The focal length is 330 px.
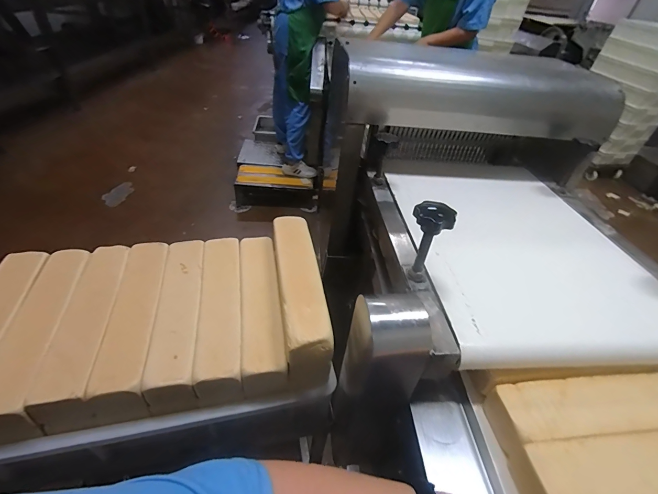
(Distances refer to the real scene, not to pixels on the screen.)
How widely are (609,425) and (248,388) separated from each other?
1.706 ft

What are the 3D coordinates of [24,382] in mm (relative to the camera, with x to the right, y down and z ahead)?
(-456, 202, 489)

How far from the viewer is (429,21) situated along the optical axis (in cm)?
172.5

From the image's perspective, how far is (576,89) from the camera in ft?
2.517

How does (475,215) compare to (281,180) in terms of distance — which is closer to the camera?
(475,215)

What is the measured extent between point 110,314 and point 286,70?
1788 mm

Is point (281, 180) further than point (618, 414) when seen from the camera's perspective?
Yes

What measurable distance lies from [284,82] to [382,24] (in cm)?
65.8

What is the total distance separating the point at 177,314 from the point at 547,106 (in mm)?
938

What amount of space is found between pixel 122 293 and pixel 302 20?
5.704ft

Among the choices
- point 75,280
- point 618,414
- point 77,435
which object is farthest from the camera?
point 75,280

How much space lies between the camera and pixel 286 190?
2.212 m

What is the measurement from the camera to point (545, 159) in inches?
38.36

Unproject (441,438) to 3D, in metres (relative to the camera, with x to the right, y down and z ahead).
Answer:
(0.153, 0.261, 0.452)

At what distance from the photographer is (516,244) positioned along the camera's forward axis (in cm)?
70.7

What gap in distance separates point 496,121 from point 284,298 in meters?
0.651

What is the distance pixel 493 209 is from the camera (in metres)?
0.763

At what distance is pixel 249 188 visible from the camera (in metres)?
2.211

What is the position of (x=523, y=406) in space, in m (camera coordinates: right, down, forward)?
(0.260, 0.212, 0.444)

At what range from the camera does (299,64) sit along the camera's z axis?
1.886 meters

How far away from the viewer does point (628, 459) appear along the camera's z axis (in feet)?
1.326

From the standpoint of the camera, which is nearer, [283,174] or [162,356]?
[162,356]

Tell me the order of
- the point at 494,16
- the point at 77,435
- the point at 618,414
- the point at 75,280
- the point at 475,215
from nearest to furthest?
the point at 618,414 < the point at 77,435 < the point at 75,280 < the point at 475,215 < the point at 494,16
